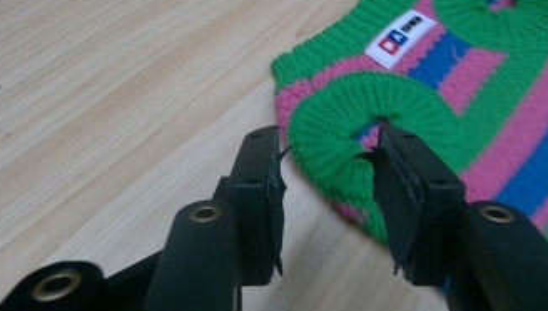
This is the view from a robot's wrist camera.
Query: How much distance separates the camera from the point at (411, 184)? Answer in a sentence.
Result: The point at (411, 184) lies at roughly 7.7 cm from the camera.
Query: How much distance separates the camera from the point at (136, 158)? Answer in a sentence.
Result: The point at (136, 158) lies at roughly 15.6 cm from the camera.
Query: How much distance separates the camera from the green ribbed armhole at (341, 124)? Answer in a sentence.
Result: The green ribbed armhole at (341, 124) lies at roughly 14.9 cm from the camera.
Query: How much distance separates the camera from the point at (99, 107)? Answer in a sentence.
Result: The point at (99, 107) lies at roughly 17.0 cm from the camera.
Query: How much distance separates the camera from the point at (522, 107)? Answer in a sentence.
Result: The point at (522, 107) lies at roughly 14.6 cm from the camera.
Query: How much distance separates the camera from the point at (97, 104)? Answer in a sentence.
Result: The point at (97, 104) lies at roughly 17.1 cm from the camera.
